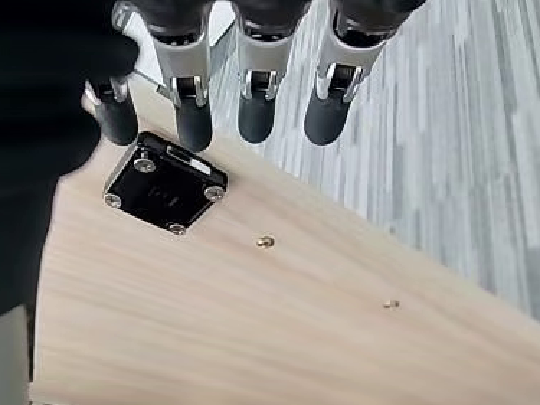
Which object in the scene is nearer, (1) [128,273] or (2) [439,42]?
(1) [128,273]

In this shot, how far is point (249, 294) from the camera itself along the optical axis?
26.0 cm

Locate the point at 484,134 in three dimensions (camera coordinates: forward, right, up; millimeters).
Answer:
(1009, 405, 128)

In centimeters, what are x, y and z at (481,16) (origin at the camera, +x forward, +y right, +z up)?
(113.1, 44.0, 39.5)

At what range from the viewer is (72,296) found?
10.20 inches

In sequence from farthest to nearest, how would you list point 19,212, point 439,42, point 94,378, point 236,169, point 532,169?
1. point 439,42
2. point 532,169
3. point 94,378
4. point 236,169
5. point 19,212

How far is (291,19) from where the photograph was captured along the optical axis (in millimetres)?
109

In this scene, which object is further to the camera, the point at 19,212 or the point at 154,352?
the point at 154,352

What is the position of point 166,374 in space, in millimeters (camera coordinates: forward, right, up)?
(365, -86, -144)

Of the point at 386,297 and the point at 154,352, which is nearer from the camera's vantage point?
the point at 386,297

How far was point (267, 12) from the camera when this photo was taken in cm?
9.3

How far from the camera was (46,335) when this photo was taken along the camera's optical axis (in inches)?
11.97

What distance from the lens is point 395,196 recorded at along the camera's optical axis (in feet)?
3.631

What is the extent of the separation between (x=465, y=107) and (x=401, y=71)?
23.7cm

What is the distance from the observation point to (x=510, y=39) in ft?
3.459

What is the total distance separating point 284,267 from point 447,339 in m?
0.132

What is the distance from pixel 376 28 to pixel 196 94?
0.065 metres

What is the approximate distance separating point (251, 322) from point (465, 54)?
101.6 cm

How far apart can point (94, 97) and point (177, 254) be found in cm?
10.6

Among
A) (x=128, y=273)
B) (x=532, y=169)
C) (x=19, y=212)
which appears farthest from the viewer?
(x=532, y=169)

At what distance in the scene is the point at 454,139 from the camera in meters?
1.057

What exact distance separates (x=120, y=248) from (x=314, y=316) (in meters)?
0.126

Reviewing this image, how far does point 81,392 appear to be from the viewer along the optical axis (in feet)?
1.340
